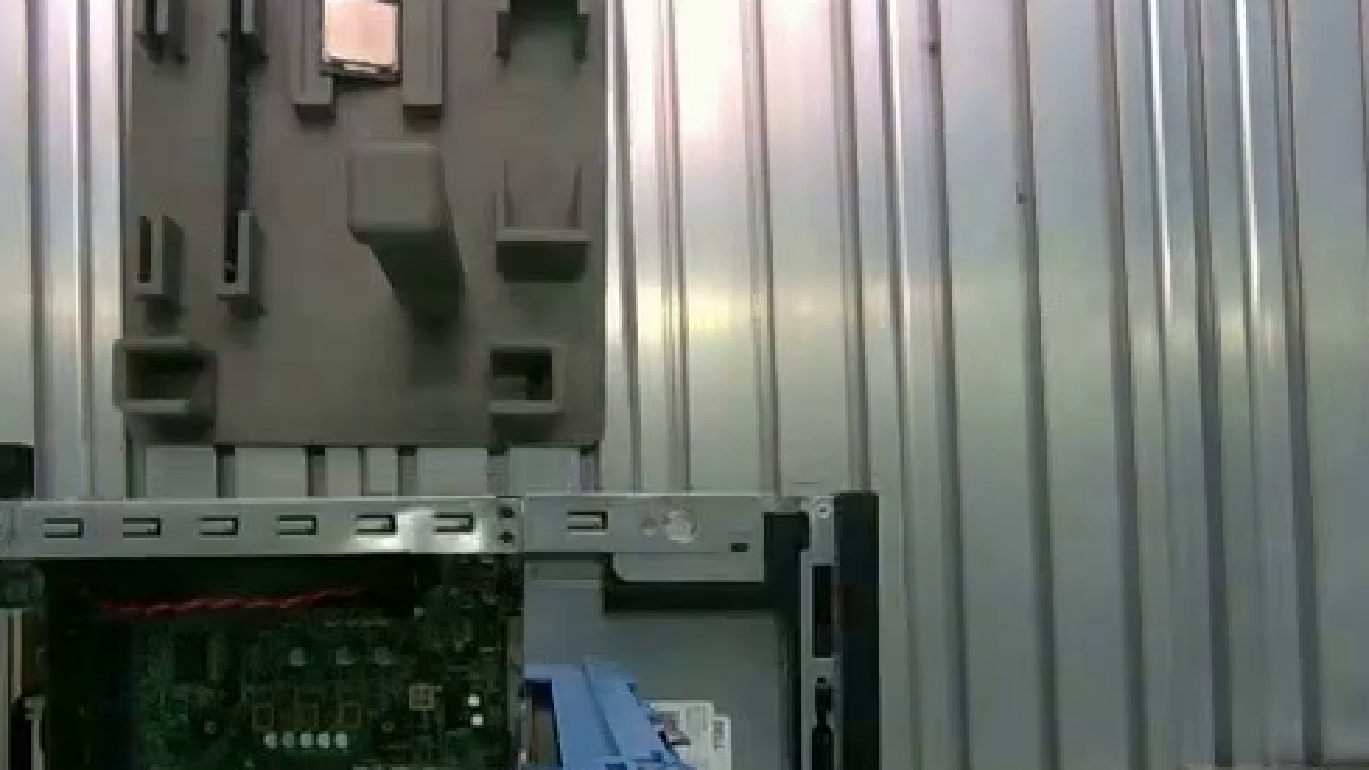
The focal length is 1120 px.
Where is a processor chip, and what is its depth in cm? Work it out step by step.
Pixel: (359, 32)
Edge pixels: (323, 36), (398, 36)
Apparent span = 398 − 323 = 75 px
Actual span ≈ 3.2 cm
Depth = focal length × actual span ÷ apparent span = 1120 × 3.2 ÷ 75 = 47.8 cm
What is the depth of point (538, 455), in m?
0.49
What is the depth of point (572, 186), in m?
0.48
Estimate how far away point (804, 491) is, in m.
0.49
